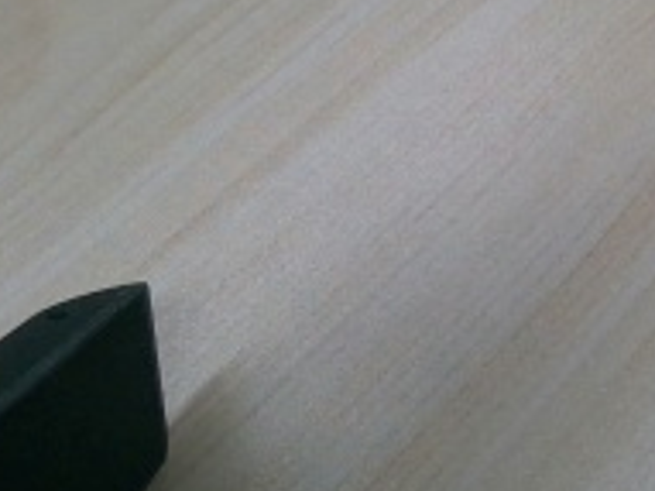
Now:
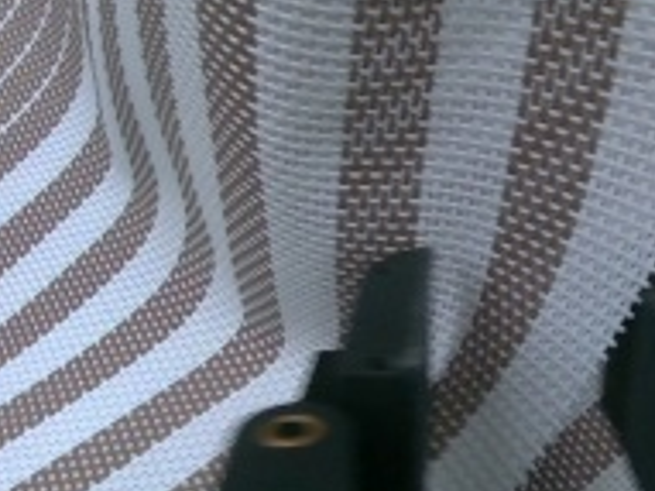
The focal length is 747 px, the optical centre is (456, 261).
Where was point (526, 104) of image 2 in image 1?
out of view
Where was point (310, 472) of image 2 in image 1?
on the gripper
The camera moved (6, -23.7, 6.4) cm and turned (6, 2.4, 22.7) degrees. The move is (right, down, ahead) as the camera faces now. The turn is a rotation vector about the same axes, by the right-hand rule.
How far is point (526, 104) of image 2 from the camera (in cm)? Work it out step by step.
In image 1: out of view, so can't triangulate
Depth ≈ 9.0 cm
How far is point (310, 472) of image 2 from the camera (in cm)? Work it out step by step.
In image 1: it moves with the camera, so can't triangulate
Depth ≈ 6.4 cm
